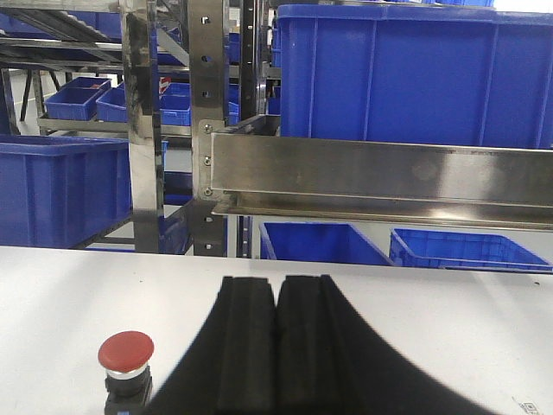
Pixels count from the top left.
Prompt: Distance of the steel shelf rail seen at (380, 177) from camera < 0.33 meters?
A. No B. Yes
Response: A

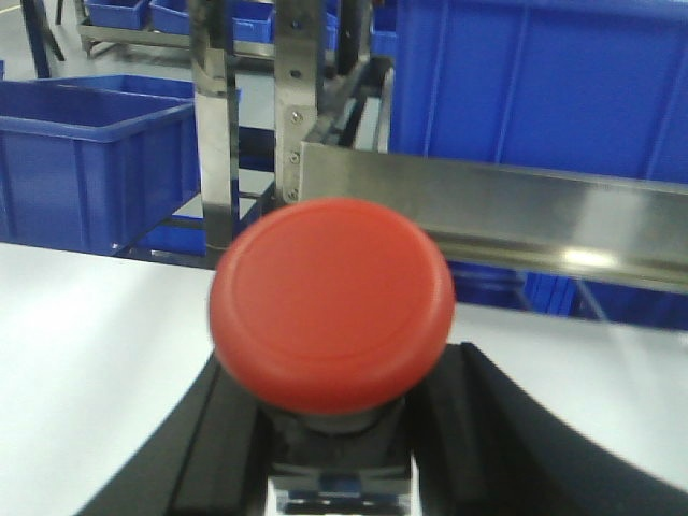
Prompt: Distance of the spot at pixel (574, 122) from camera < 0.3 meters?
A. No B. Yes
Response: A

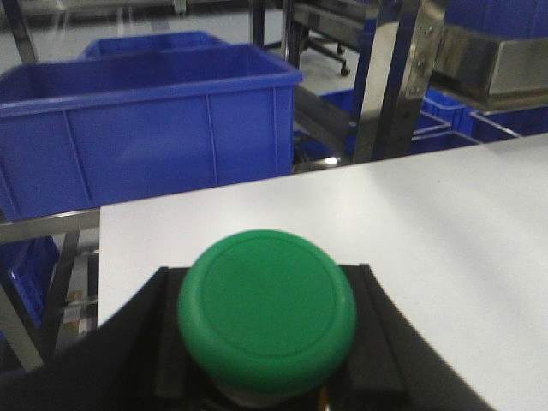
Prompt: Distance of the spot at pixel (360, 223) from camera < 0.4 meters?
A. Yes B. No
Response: B

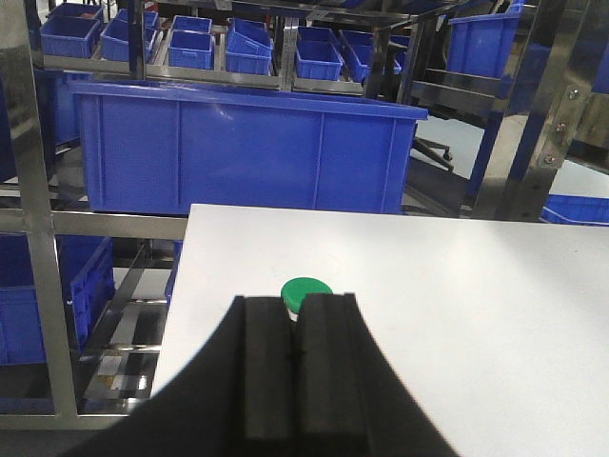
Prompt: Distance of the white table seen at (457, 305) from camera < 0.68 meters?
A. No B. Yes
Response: B

